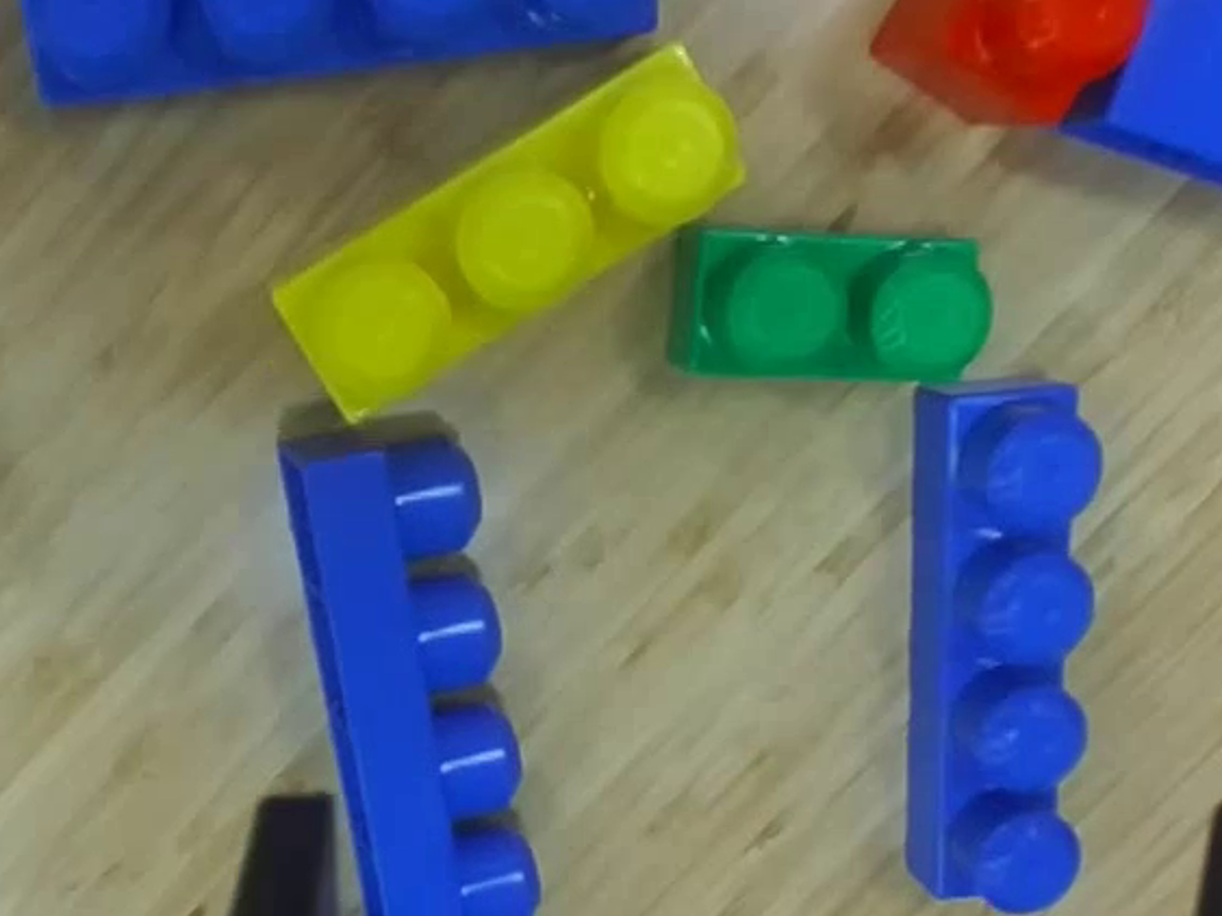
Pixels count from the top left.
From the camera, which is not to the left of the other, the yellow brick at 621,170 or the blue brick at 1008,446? The blue brick
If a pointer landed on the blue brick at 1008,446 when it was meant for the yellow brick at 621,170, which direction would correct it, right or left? Left
